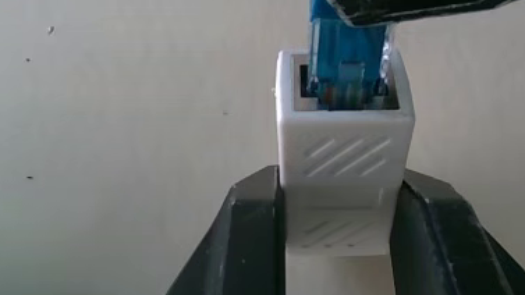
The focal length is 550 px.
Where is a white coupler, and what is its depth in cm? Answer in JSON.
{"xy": [343, 148], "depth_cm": 8.4}
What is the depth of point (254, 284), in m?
0.066
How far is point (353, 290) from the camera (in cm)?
10.4
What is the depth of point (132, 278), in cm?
11.6
